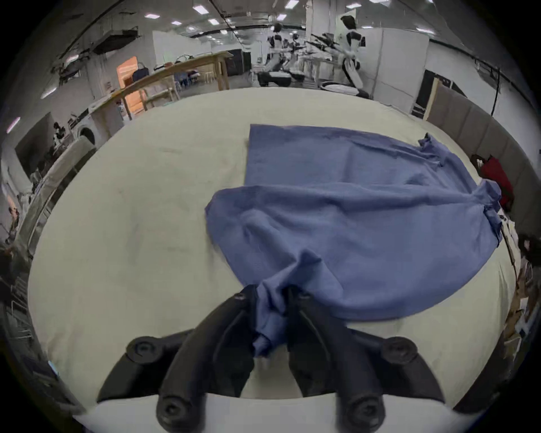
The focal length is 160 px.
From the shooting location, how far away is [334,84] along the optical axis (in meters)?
1.603

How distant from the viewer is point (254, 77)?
8.397 feet

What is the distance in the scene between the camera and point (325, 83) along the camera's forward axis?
1718mm
